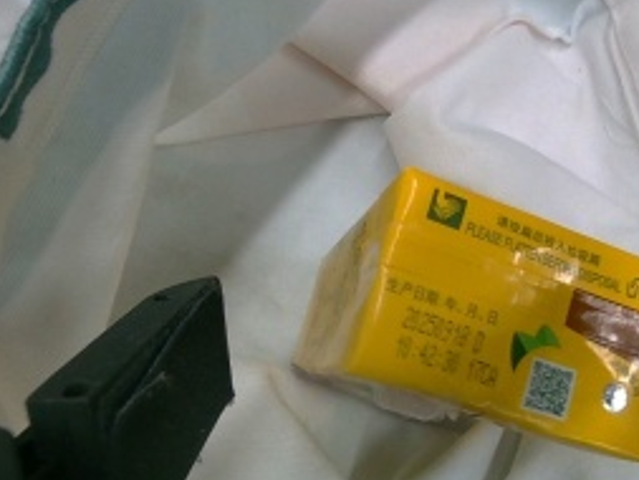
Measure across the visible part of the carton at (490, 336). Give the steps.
Real size ≈ 4.0 cm
Edge pixels: (469, 411), (525, 214)
Apparent size = √((525 - 469)² + (411 - 214)²) = 205 px
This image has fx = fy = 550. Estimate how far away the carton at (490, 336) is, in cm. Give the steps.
Distance from the camera = focal length × real size / apparent size = 550 × 4.0 / 205 = 10.7 cm
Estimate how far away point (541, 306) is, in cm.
10.7
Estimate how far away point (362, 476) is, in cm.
17.9
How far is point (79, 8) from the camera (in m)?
0.098
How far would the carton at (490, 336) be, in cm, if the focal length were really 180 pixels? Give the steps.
Distance from the camera = focal length × real size / apparent size = 180 × 4.0 / 205 = 3.5 cm
